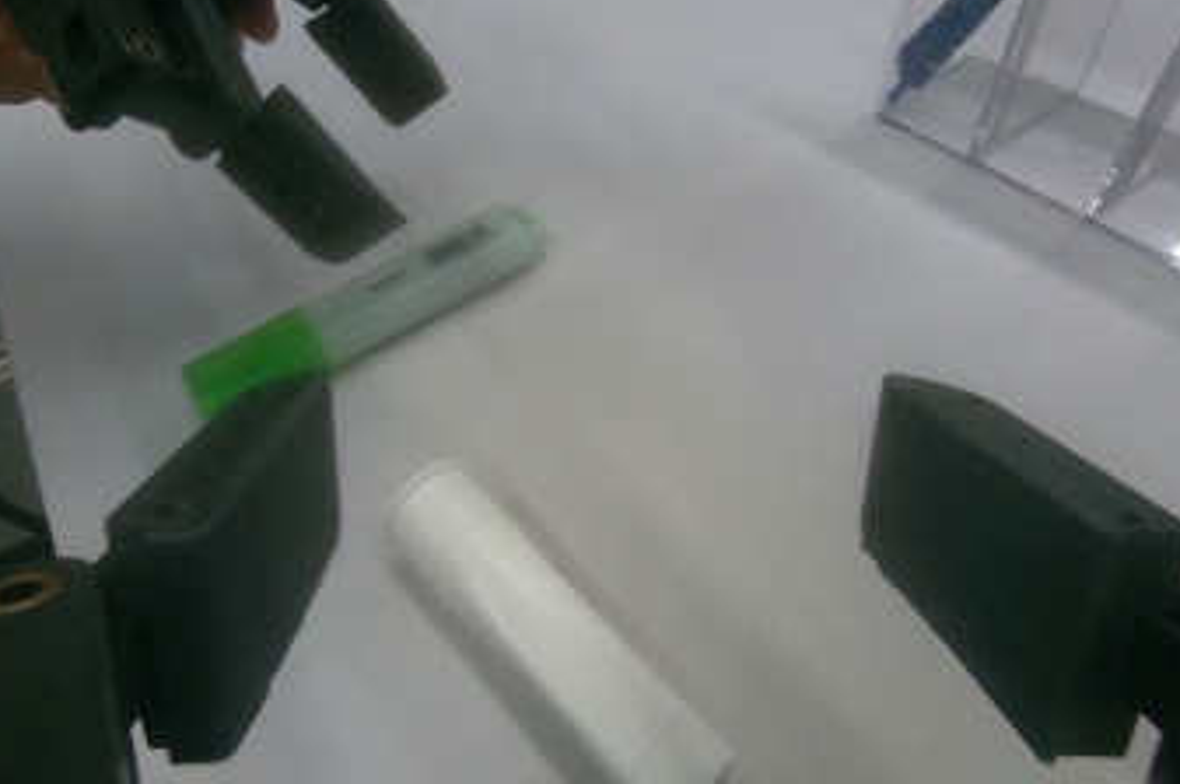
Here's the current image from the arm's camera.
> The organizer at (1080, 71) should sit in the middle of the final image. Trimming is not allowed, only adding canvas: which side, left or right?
Right.
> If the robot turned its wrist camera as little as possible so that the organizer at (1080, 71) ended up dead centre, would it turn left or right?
Right.
